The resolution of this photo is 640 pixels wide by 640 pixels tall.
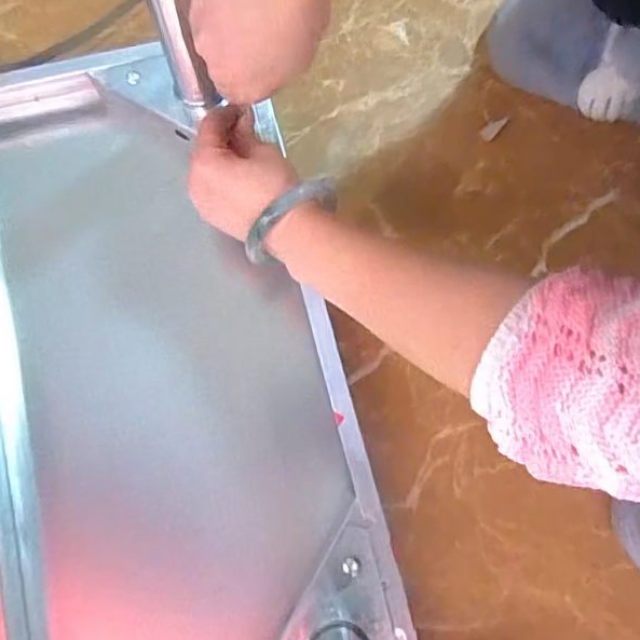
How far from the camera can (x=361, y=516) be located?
0.403 m

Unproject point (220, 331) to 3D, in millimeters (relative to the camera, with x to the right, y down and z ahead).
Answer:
(-83, 8, 520)

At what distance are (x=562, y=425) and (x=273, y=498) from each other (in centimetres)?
30.0

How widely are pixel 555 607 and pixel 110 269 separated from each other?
1.319 feet

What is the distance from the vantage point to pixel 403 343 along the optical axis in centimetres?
32.5

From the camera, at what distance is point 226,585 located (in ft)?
1.526

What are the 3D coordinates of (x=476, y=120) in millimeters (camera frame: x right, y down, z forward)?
(130, -167, 500)

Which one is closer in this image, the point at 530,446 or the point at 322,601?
the point at 530,446

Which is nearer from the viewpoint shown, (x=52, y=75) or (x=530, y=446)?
(x=530, y=446)

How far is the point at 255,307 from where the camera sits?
1.734ft

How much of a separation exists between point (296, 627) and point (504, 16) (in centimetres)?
48.0

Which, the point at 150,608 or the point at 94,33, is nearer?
the point at 150,608

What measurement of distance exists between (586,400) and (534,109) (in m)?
0.353

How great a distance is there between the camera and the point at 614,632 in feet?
1.409

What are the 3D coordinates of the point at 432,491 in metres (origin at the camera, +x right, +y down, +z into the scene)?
(0.079, 0.118, 0.444)

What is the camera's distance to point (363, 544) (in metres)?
0.398

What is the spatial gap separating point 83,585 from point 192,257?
25.2cm

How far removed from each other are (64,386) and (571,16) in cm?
47.3

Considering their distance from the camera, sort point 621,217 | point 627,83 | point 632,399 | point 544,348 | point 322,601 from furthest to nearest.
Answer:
point 621,217
point 627,83
point 322,601
point 544,348
point 632,399

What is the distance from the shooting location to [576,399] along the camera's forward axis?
23.7 cm

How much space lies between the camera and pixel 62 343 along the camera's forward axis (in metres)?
0.476

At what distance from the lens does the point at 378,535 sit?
0.401 meters

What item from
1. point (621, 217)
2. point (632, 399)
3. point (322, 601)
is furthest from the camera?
point (621, 217)
